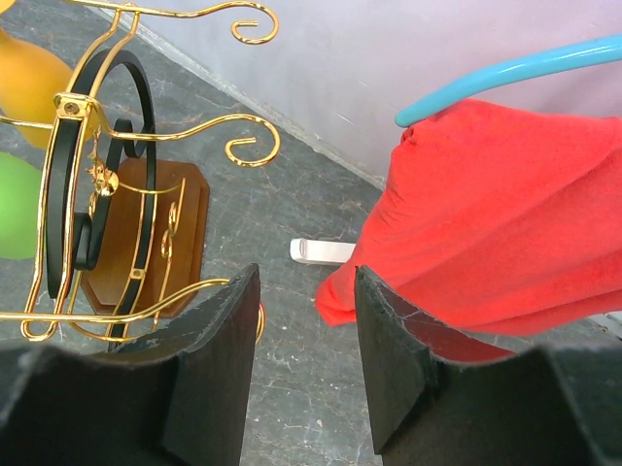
**Figure out the depth difference between the spot at <291, 125> and the closer spot at <609, 304>
Answer in inches.**
9.8 in.

**Which is nearer in depth, the spot at <527, 260> or the spot at <325, 404>?**
The spot at <527, 260>.

**Between the spot at <291, 125> and the spot at <248, 129>, what's the distance in inches?**
2.6 in.

